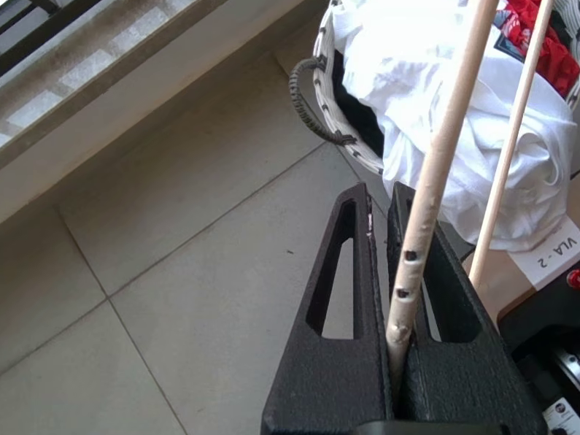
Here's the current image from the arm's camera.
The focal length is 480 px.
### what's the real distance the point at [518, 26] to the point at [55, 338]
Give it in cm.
114 centimeters

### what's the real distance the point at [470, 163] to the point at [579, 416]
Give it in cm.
45 centimeters

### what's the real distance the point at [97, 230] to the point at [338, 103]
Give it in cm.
69 centimeters

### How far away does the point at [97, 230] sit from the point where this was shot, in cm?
114 centimeters

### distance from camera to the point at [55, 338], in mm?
1157 millimeters

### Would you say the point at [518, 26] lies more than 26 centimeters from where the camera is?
yes

